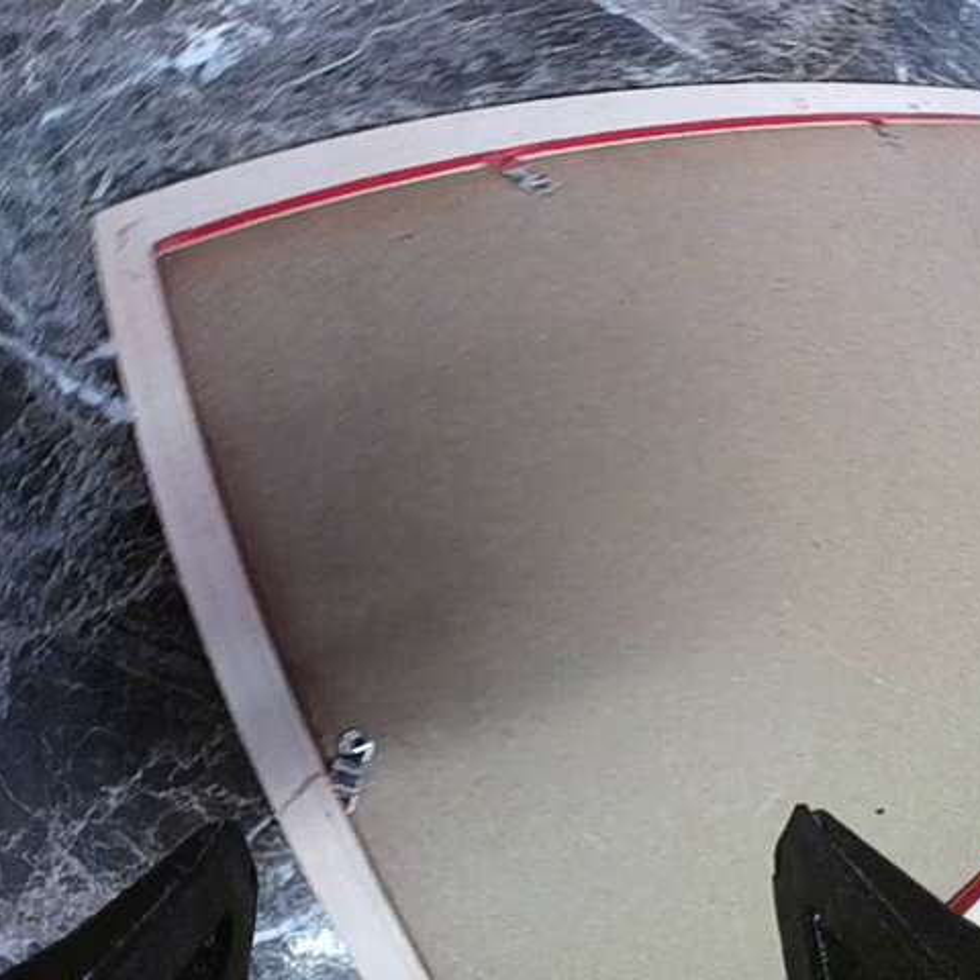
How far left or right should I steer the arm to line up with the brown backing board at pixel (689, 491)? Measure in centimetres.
right by 5.3 centimetres

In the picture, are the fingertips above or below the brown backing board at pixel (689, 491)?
below

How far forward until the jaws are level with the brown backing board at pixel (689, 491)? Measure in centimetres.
~12.4 centimetres

